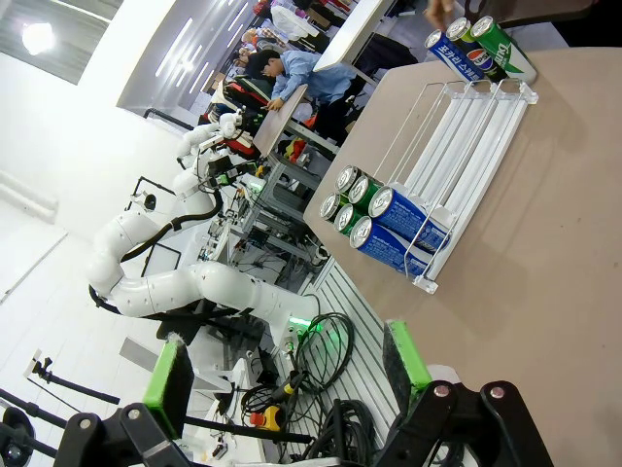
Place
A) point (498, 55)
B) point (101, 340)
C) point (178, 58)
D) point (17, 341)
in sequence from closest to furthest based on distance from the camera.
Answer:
point (498, 55), point (17, 341), point (101, 340), point (178, 58)

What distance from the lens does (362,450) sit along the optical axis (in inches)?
25.16

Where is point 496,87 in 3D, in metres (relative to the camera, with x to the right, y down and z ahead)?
(0.339, -0.288, 0.548)

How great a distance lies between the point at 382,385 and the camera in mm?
735

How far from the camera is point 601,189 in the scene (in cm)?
32.7

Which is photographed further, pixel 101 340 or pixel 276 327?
pixel 101 340

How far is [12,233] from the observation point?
3229 millimetres

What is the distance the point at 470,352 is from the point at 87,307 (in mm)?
3956

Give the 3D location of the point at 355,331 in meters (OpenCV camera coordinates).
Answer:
(0.113, 0.234, 0.913)

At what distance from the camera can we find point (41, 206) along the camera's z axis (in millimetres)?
3746

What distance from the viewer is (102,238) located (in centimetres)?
90.0

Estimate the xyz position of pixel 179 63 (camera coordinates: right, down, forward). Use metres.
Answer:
(-2.223, -2.984, 5.083)

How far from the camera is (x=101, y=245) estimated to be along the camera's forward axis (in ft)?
2.914

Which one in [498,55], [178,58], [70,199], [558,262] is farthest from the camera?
[178,58]

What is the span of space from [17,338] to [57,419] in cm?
270.9

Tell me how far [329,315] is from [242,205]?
2148 mm

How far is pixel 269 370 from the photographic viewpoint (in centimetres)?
116.7

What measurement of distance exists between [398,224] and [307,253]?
2446mm

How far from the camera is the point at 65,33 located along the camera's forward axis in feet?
10.887

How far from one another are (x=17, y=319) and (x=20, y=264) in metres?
0.869

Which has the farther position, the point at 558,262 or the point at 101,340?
the point at 101,340

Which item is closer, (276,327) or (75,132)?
(276,327)

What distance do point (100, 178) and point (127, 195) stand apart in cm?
44.7
